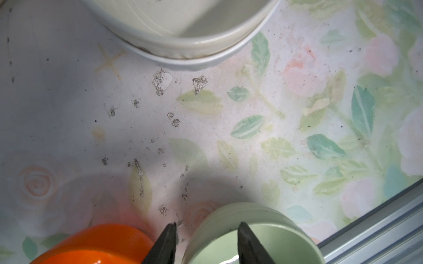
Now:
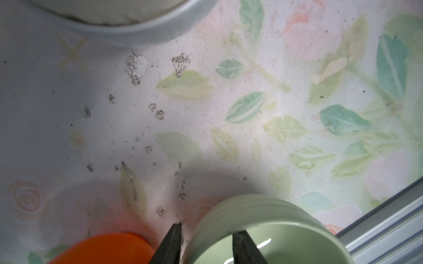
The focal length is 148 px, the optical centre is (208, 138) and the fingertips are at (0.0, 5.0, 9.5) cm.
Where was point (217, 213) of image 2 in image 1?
[218, 214]
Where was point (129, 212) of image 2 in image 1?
[133, 207]
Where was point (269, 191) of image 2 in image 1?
[261, 201]
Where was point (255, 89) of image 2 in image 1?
[257, 113]
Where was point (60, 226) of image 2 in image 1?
[63, 214]
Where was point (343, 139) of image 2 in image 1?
[324, 163]
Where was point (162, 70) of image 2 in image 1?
[183, 86]
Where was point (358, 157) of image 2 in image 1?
[335, 179]
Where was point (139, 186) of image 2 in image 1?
[147, 184]
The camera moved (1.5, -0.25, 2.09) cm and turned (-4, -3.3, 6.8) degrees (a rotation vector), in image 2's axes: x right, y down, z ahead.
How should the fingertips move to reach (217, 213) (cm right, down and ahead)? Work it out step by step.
In image 1: (218, 214)
Lens distortion: small
Without the rotation = (218, 214) rotated by (4, 3.3, -6.8) degrees = (234, 200)
Shift in x = 234 - 217 = 17 px
Pixels from centre = 234 - 208 = 26 px
Depth = (focal length × move right - pixels from centre × move ahead) / shift = (148 × 1.5 - 26 × 2.09) / 17 = (222 - 54.34) / 17 = 167.66 / 17 = 9.9 cm
Right of the camera ≈ 0.6 cm
Down from the camera ≈ 4.7 cm
Offset = (right, down, depth) - fingertips = (0.6, 4.7, 9.9) - (0.0, 5.0, 9.5) = (0.6, -0.3, 0.4) cm
Between the fingers? yes
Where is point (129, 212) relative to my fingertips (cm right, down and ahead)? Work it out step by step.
In image 1: (133, 207)
Lens distortion: small
Without the rotation = (133, 207) rotated by (4, 3.3, -6.8) degrees = (153, 201)
Shift in x = 153 - 129 = 24 px
Pixels from centre = 153 - 208 = -55 px
Depth = (focal length × move right - pixels from centre × move ahead) / shift = (148 × 1.5 - (-55) × 2.09) / 24 = (222 - (-114.95)) / 24 = 336.95 / 24 = 14.0 cm
Right of the camera ≈ -7.4 cm
Down from the camera ≈ 6.6 cm
Offset = (right, down, depth) - fingertips = (-7.4, 6.6, 14.0) - (0.0, 5.0, 9.5) = (-7.4, 1.6, 4.5) cm
Between the fingers? no
